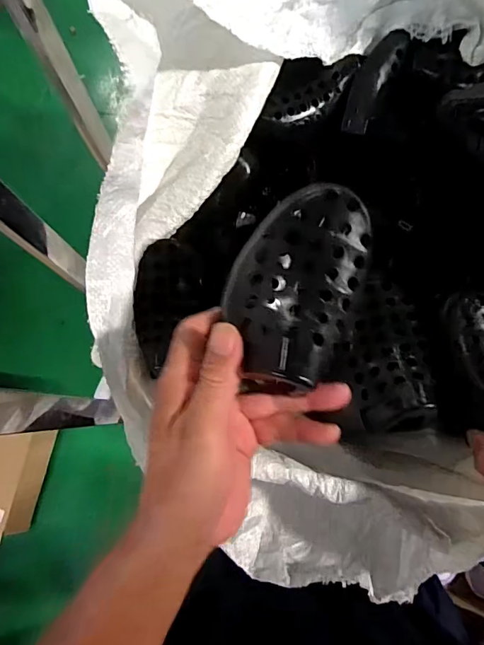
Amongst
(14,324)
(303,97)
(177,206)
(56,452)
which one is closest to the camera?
(177,206)

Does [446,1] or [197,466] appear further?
[446,1]

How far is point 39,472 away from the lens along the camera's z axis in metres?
1.329

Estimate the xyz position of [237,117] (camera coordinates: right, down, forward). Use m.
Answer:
(-0.004, -0.191, 0.411)

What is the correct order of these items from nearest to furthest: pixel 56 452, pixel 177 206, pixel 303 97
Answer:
pixel 177 206 → pixel 303 97 → pixel 56 452

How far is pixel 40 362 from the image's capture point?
1698 millimetres

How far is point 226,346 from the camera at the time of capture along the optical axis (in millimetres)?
249

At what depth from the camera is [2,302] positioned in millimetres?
1563

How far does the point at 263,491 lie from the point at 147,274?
0.800ft

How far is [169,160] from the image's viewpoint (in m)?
0.446

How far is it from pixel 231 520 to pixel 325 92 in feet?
1.365

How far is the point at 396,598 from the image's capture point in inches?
13.44

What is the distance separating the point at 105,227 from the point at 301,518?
0.333 m

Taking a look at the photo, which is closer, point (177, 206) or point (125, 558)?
point (125, 558)

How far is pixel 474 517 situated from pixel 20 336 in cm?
162.1

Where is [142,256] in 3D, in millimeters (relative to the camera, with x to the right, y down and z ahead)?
(-90, -60, 396)

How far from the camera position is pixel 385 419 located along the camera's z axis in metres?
0.340

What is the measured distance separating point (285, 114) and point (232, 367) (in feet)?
1.045

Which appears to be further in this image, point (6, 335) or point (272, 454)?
point (6, 335)

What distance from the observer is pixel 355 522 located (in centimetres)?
42.1

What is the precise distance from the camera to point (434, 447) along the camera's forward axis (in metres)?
0.467

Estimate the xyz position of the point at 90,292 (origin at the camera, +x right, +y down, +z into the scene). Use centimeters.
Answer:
(-12.2, -2.4, 35.5)

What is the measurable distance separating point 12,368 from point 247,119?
1.544 m
